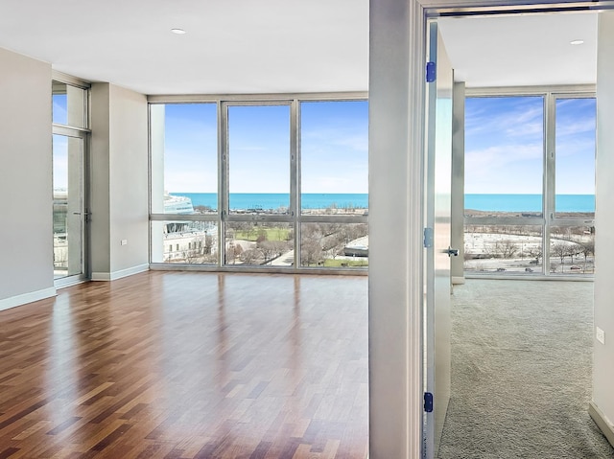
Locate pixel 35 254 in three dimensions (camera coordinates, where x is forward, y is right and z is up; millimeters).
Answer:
(6895, -3016, -277)

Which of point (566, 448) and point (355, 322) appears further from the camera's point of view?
point (355, 322)

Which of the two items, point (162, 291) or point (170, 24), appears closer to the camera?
point (170, 24)

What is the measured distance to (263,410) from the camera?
338cm

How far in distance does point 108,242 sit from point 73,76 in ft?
7.36

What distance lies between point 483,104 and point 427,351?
775 centimetres

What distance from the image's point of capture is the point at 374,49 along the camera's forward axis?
263 centimetres

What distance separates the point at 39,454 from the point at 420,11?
8.38 ft

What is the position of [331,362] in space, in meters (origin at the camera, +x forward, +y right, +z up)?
(4.33, 0.17, -0.93)

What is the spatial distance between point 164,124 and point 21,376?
6.35 meters

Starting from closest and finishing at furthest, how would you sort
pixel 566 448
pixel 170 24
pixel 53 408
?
pixel 566 448, pixel 53 408, pixel 170 24

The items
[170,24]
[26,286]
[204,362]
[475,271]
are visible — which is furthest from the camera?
[475,271]

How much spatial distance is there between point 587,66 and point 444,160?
5307 mm

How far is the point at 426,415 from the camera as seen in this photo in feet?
8.98

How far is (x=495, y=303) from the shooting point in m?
6.87

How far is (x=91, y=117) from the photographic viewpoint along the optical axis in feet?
27.9

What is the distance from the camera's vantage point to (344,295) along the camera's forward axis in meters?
7.24

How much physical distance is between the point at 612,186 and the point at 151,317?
4.28 metres

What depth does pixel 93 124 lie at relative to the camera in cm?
851

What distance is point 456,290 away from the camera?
7.73 m

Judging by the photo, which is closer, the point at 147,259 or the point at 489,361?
the point at 489,361

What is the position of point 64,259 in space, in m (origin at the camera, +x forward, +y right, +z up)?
(8.02, -3.13, -0.38)

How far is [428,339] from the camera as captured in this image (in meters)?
2.75
